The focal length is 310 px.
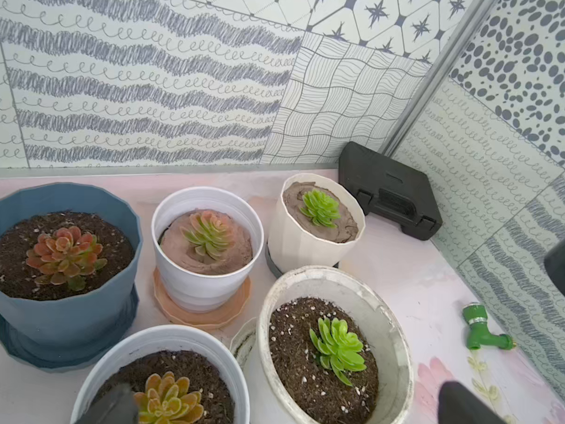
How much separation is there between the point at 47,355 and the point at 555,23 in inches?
36.11

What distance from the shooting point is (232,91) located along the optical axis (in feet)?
1.854

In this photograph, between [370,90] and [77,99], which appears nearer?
[77,99]

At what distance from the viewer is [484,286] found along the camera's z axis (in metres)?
0.720

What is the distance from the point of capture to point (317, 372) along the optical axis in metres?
0.315

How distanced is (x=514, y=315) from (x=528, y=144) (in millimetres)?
340

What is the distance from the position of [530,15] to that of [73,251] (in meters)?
0.845

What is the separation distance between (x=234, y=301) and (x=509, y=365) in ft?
1.711

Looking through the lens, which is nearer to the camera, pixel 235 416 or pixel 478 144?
pixel 235 416

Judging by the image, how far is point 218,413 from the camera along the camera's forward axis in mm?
272

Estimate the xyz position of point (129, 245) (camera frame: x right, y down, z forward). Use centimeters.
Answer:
(-17.2, 3.6, 35.5)

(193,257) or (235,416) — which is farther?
(193,257)

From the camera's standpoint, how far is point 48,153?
19.79 inches

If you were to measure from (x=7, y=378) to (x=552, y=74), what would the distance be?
3.017ft

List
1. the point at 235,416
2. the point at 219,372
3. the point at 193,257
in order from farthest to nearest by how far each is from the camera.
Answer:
1. the point at 193,257
2. the point at 219,372
3. the point at 235,416

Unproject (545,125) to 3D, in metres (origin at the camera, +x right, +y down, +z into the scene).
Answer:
(0.507, -0.155, 0.601)

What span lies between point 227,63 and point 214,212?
26.0 cm

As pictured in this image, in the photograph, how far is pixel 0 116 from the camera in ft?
1.446

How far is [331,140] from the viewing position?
30.82 inches

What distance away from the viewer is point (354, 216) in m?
0.498

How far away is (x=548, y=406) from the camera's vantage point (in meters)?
0.528

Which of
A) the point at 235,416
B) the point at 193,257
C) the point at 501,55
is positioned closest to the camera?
the point at 235,416

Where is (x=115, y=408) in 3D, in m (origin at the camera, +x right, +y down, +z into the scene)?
(-0.045, 0.050, 0.084)
